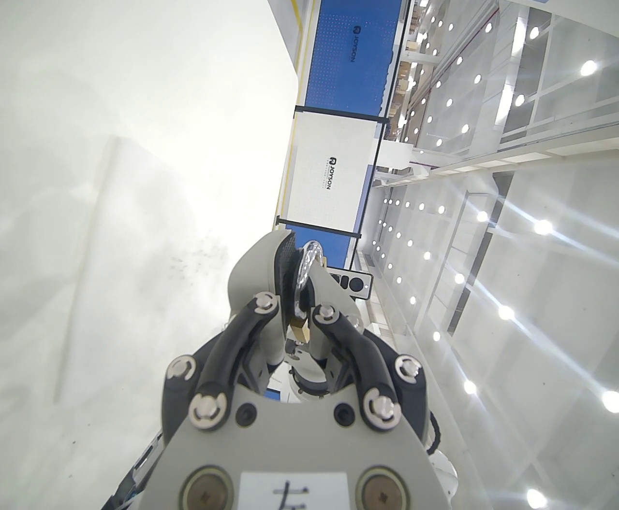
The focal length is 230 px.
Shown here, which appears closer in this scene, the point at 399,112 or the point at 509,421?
the point at 509,421

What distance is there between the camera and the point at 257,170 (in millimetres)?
411

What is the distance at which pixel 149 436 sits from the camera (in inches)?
10.87

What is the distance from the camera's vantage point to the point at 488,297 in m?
3.97

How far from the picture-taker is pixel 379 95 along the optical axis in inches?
100.22

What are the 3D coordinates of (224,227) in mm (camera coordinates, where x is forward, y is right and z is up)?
(341, -113, 42)

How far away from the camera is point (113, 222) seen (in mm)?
164

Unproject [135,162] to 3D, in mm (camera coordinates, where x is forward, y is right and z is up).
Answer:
(169, -125, 71)

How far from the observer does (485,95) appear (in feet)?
13.28

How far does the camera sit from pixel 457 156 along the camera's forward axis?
4858 millimetres

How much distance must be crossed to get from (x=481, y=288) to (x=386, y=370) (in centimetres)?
527.2

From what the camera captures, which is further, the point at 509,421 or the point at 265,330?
the point at 509,421

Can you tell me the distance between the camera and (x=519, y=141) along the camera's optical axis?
11.723ft

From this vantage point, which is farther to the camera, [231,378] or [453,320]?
[453,320]

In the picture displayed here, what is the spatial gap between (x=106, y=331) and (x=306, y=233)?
3.07 metres

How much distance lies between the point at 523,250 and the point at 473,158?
198.9 cm

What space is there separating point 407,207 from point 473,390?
174.53 inches
